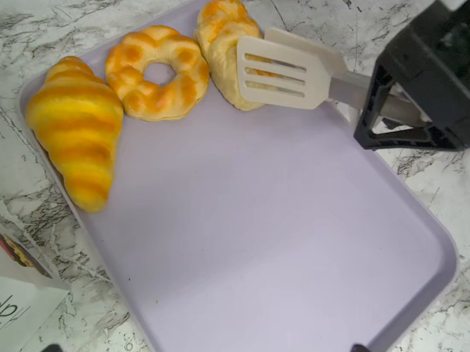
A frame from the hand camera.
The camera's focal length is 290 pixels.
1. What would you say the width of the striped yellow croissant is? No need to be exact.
about 0.07 m
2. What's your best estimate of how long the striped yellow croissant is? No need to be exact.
about 0.11 m
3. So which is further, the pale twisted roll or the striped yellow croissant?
the pale twisted roll
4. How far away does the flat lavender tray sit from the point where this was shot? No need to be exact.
about 0.26 m
